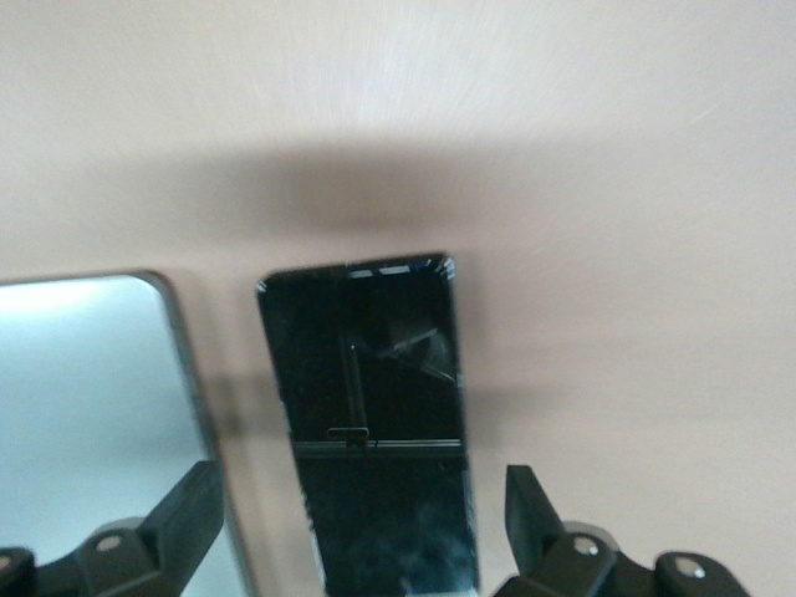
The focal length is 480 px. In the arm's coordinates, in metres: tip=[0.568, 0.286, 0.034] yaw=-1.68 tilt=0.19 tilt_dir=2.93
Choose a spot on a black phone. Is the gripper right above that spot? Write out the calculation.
Black phone: pixel (363, 345)
Spot straight below the gripper: (372, 443)
Gap right in the picture ≈ -0.002 m
Gap up in the picture ≈ 0.041 m
Picture right, in the arm's axes = (cos(yaw), sin(yaw)) = (cos(-1.68), sin(-1.68)) = (-0.109, -0.994)
Picture up, in the arm's axes = (-sin(yaw), cos(yaw)) = (0.994, -0.109)
Move = gap right × picture right + gap up × picture up = -0.002 × (-0.109, -0.994) + 0.041 × (0.994, -0.109) = (0.041, -0.002) m
Target = tip + move = (0.568, 0.286) + (0.041, -0.002) = (0.609, 0.284) m
Length of the move = √(0.041² + (-0.002)²) = 0.041 m
Lined up (within 0.02 m)? 0.041 ≥ 0.02, so no
